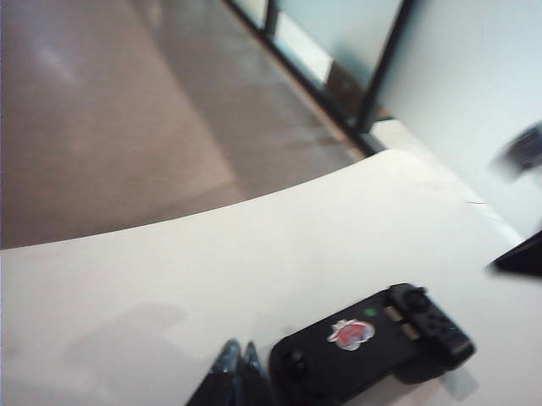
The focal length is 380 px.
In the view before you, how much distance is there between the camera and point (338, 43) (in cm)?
198.3

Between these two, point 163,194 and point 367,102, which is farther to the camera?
point 367,102

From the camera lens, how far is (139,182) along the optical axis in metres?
1.55

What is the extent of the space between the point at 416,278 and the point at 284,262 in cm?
18.2

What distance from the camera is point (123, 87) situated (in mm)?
1959

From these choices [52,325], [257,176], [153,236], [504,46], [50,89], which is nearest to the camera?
[52,325]

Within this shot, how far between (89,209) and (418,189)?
120.0cm

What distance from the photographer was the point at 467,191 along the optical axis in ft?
4.90

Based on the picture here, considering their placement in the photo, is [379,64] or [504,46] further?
[379,64]

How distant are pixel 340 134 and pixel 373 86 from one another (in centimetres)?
32.7

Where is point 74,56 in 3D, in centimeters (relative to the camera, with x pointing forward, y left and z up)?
(206.7, 109.2, 79.3)

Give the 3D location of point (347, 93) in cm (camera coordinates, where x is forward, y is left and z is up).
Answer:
(205.2, -37.0, 59.1)

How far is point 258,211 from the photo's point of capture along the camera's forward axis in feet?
1.81

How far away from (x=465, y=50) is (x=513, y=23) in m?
0.18

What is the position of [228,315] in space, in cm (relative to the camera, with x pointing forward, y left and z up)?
(43.6, 5.7, -12.7)

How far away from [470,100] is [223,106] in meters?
1.17

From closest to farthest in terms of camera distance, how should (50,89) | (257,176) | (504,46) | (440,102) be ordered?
(504,46), (440,102), (257,176), (50,89)

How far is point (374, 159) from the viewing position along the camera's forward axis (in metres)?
0.69

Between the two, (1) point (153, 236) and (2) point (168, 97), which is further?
(2) point (168, 97)

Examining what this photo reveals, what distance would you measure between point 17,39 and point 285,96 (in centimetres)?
148.4

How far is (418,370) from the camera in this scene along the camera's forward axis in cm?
41.5

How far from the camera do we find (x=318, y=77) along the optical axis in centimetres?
224.4

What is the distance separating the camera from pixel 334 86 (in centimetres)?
213.3
